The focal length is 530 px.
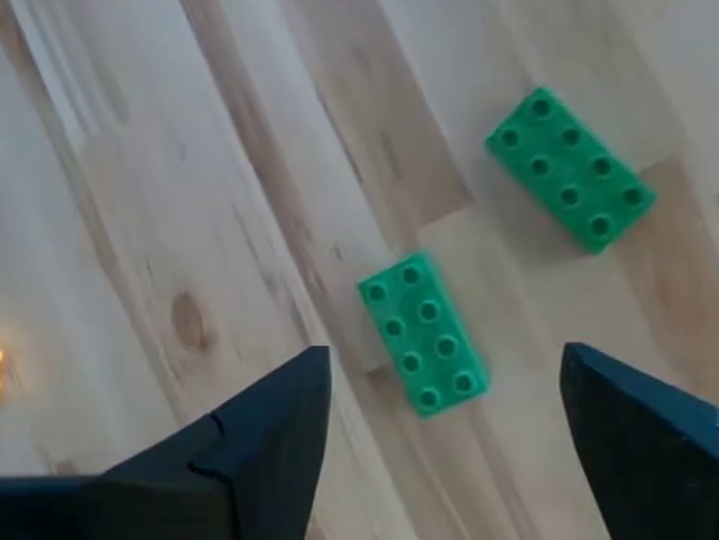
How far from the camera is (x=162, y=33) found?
0.27 meters

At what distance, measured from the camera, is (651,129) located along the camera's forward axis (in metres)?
0.21

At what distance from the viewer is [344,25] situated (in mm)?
244

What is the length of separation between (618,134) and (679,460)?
181 mm

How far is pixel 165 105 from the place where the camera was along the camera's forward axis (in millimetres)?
272

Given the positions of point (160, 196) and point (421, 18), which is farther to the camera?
point (160, 196)

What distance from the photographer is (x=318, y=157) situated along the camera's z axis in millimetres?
250

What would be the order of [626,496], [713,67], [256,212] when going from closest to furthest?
[626,496], [713,67], [256,212]

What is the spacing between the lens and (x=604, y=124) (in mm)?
213

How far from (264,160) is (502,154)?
11.4 cm

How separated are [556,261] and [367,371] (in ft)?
0.32

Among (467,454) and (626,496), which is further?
(467,454)

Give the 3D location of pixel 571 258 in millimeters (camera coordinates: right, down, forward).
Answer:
(90, -5, 219)

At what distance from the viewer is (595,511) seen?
220 mm

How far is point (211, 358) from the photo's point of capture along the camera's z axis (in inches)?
10.63

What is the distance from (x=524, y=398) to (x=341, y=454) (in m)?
0.09

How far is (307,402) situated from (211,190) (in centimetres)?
20.0

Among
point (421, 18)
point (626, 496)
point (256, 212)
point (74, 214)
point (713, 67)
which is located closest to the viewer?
point (626, 496)

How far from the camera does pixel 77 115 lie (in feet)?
0.94

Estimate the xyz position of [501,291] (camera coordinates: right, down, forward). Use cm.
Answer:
(6.2, 0.9, 22.8)

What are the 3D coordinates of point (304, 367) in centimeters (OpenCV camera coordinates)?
(-1.0, 1.7, 9.4)

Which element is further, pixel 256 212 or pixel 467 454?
pixel 256 212

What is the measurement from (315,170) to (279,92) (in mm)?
41
